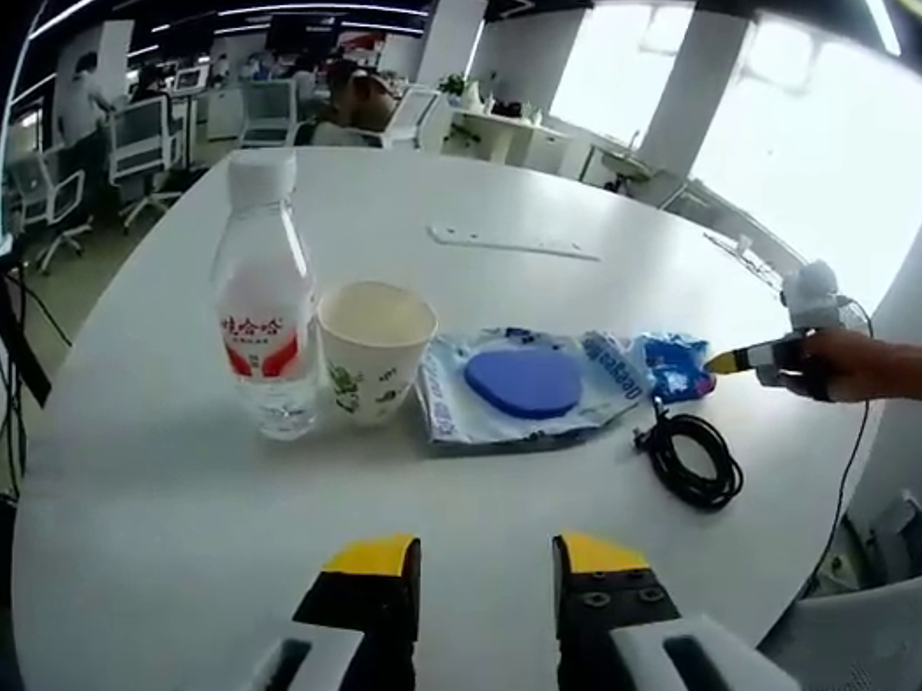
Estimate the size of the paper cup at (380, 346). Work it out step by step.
True size ~ 9.0 cm
Edges: (371, 282), (391, 416)
Apparent size = sqrt((391 - 371)**2 + (416 - 282)**2) = 135 px
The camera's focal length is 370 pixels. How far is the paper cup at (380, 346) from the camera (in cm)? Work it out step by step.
Depth = focal length * true size / apparent size = 370 * 9.0 / 135 = 24.7 cm
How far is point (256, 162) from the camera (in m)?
0.113
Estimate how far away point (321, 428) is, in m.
0.237
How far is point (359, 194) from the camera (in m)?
0.555
